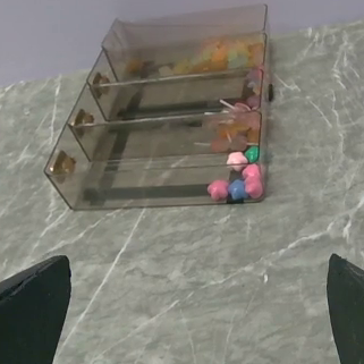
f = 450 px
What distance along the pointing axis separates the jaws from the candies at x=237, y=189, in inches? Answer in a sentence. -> Projected onto the approach axis, the distance from the fingertips to the candies at x=237, y=189 comes to 9.4 inches.
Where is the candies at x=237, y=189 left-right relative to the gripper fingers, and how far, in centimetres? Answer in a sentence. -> I need to move sideways to line up with the candies at x=237, y=189, and the move is 3.0 centimetres right.
